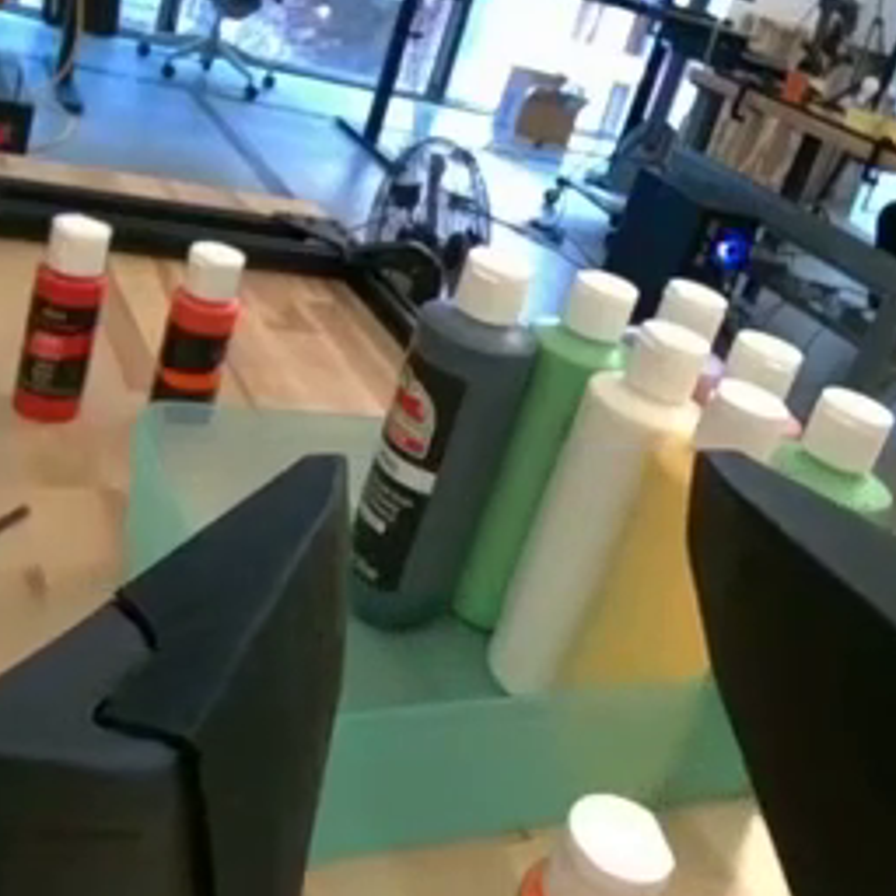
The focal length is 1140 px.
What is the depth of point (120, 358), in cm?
64.2
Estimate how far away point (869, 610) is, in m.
0.075
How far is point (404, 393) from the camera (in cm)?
45.9
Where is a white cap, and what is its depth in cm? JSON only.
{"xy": [610, 866], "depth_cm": 26.0}
